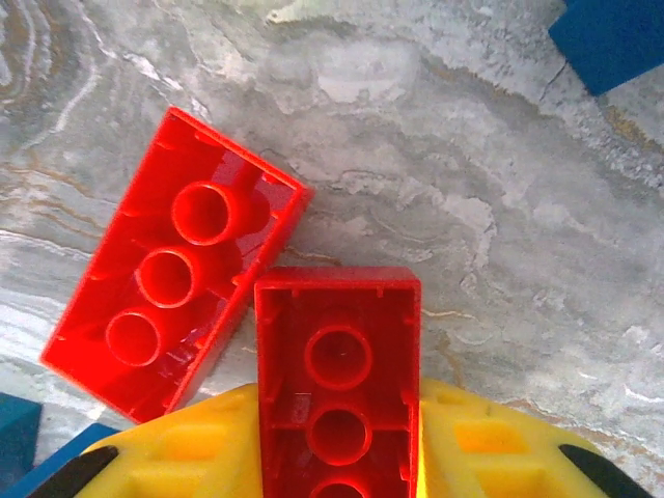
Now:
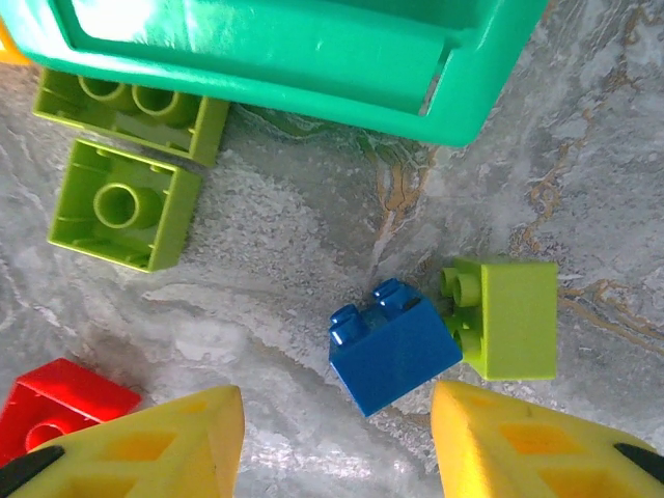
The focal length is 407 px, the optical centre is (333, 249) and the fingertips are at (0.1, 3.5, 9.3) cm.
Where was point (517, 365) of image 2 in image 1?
out of view
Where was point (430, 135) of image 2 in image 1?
out of view
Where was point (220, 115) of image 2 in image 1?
out of view
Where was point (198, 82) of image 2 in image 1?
out of view
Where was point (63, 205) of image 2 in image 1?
out of view
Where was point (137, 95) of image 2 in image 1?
out of view
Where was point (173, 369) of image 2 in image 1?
[318, 120]
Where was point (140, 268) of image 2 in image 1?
out of view
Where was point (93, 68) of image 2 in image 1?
out of view
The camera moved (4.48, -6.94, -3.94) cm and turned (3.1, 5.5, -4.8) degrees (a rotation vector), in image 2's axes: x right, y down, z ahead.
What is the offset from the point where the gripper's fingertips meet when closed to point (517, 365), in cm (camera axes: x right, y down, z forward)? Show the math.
Match in image 1: out of view, so can't triangulate
Depth by eye ~ 10.8 cm
Right of the camera = (x - centre x) * depth / focal length = (517 - 333) * 10.8 / 407 = 4.9 cm
Down from the camera = (y - centre y) * depth / focal length = (365 - 249) * 10.8 / 407 = 3.1 cm
Offset = (right, down, depth) - fingertips = (4.9, 3.1, 10.8) - (0.1, 3.5, 9.3) = (4.8, -0.4, 1.5) cm
Would the fingertips close on that exact spot? maybe
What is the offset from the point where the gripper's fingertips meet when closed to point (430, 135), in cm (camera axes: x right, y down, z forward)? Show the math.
Match in image 1: out of view, so can't triangulate
Depth by eye ~ 10.6 cm
Right of the camera = (x - centre x) * depth / focal length = (430 - 333) * 10.6 / 407 = 2.5 cm
Down from the camera = (y - centre y) * depth / focal length = (135 - 249) * 10.6 / 407 = -3.0 cm
Offset = (right, down, depth) - fingertips = (2.5, -3.0, 10.6) - (0.1, 3.5, 9.3) = (2.4, -6.5, 1.3) cm
Would the fingertips close on that exact spot? no
